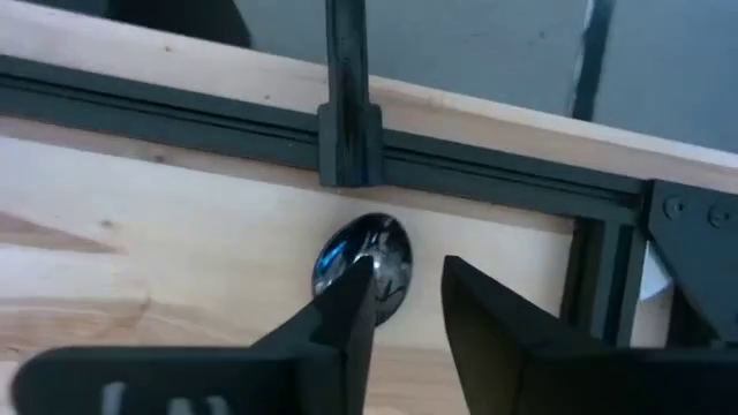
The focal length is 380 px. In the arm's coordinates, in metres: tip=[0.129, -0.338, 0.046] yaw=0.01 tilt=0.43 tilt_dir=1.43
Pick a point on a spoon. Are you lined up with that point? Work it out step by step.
Spoon: pixel (373, 236)
Where the gripper would land: (393, 264)
Gap right in the picture ≈ -0.008 m
Gap up in the picture ≈ 0.011 m
Picture right, in the arm's axes = (cos(yaw), sin(yaw)) = (cos(0.01), sin(0.01)) = (1.000, 0.010)
Picture up, in the arm's axes = (-sin(yaw), cos(yaw)) = (-0.010, 1.000)
Move = gap right * picture right + gap up * picture up = -0.008 * (1.000, 0.010) + 0.011 * (-0.010, 1.000) = (-0.008, 0.011) m
Goal = tip + move = (0.129, -0.338) + (-0.008, 0.011) = (0.121, -0.327) m
Length of the move = sqrt((-0.008)^2 + 0.011^2) = 0.014 m
Lined up (within 0.02 m)? 0.014 < 0.02, so yes
